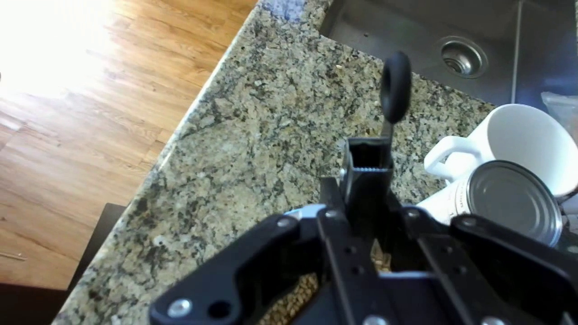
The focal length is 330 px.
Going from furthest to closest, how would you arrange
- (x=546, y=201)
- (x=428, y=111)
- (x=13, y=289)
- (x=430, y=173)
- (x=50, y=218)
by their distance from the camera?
(x=50, y=218), (x=13, y=289), (x=428, y=111), (x=430, y=173), (x=546, y=201)

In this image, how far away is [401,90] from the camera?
4.73 inches

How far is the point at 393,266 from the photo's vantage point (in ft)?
0.43

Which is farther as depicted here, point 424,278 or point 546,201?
point 546,201

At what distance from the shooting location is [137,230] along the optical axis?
30.5 cm

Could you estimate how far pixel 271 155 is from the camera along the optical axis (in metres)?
0.36

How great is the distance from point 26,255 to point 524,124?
1.30 metres

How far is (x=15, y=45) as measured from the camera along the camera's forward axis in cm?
132.5

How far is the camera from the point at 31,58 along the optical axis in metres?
1.31

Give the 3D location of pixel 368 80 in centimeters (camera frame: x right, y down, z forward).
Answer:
(9.9, -10.6, 42.4)

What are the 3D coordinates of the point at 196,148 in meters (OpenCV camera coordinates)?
(-0.100, -0.016, 0.348)

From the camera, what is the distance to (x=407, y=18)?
732 mm

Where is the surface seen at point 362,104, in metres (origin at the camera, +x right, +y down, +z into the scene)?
(0.087, -0.072, 0.407)

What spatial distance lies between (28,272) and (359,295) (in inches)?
50.08

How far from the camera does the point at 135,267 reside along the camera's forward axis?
0.958ft

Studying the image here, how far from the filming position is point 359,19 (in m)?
0.71

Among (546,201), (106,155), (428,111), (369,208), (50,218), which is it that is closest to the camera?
(369,208)

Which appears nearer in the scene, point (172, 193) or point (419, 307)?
point (419, 307)

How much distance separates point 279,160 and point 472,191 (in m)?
0.19

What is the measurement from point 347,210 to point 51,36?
168.6 cm

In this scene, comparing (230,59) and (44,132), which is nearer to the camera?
(230,59)

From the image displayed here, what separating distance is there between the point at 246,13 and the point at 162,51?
448 millimetres

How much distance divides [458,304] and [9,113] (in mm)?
1565
